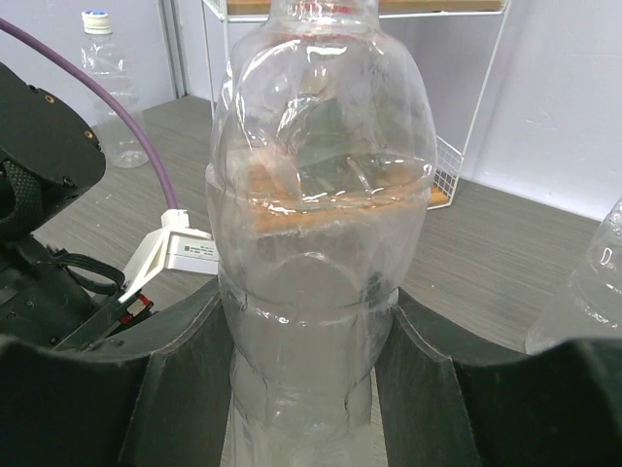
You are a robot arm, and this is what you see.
Query: closer one? the spot at (365, 156) / the spot at (556, 35)
Result: Of the spot at (556, 35) and the spot at (365, 156), the one nearer the lens is the spot at (365, 156).
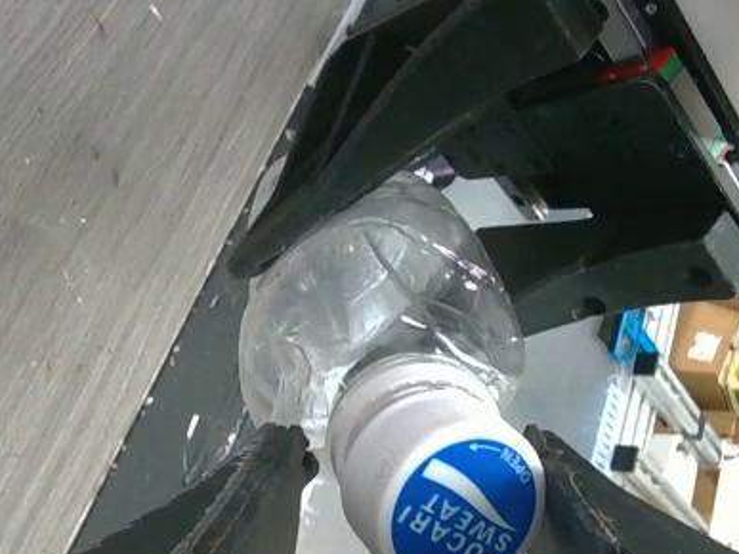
Query: closer one? the spot at (487, 381) / the spot at (585, 270)
Result: Of the spot at (585, 270) and the spot at (487, 381), the one nearer the lens is the spot at (487, 381).
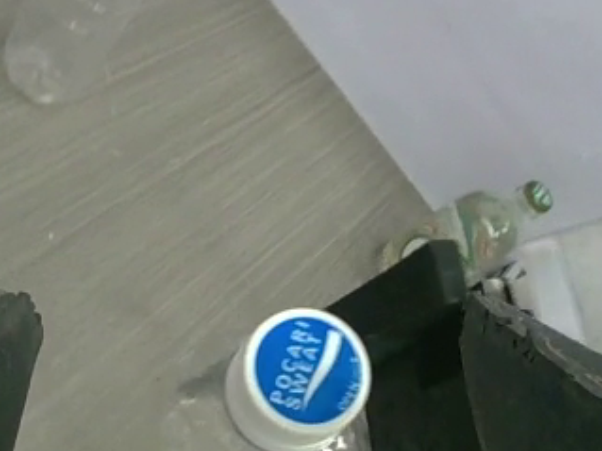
Query: closer one? the spot at (585, 359) / the spot at (31, 429)
Result: Of the spot at (31, 429) and the spot at (585, 359), the one nearer the lens is the spot at (585, 359).
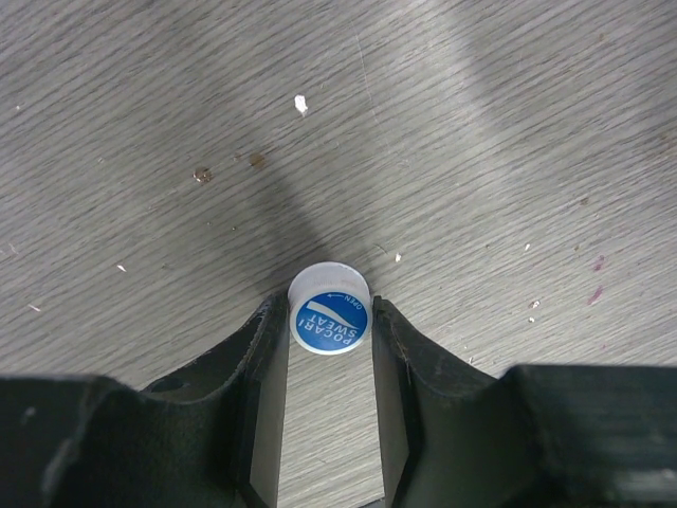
Query: closer one? the spot at (476, 195) / the spot at (349, 42)
Result: Of the spot at (349, 42) and the spot at (476, 195), the one nearer the lens is the spot at (349, 42).
